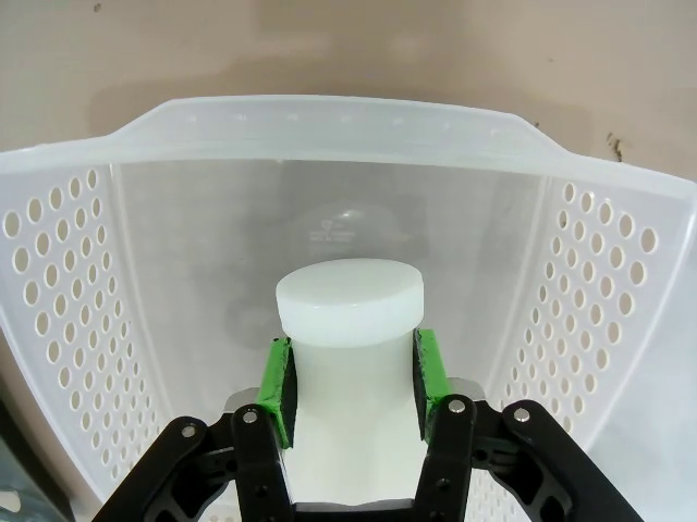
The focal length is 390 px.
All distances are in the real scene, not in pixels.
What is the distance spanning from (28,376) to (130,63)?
0.119 meters

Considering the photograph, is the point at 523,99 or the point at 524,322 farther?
the point at 524,322

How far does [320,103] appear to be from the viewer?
0.224 ft

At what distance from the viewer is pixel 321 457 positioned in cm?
14.0

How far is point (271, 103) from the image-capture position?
0.222ft

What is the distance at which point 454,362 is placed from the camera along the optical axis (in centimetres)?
19.8

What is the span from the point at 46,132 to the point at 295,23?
0.116 m

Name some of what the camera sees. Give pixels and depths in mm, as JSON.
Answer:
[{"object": "flask", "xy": [349, 325], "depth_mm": 125}]

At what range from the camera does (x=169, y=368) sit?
18.8 centimetres

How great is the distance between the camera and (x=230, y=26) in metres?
0.119

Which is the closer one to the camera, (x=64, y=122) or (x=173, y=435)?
(x=173, y=435)

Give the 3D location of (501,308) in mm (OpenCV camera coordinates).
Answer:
(74, 18, 184)

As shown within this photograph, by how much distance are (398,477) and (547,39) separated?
187mm

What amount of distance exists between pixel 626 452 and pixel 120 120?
446 millimetres

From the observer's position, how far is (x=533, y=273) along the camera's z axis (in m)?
0.171

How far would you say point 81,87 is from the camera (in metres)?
0.121

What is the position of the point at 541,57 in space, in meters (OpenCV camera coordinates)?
(0.077, -0.086, 0.129)
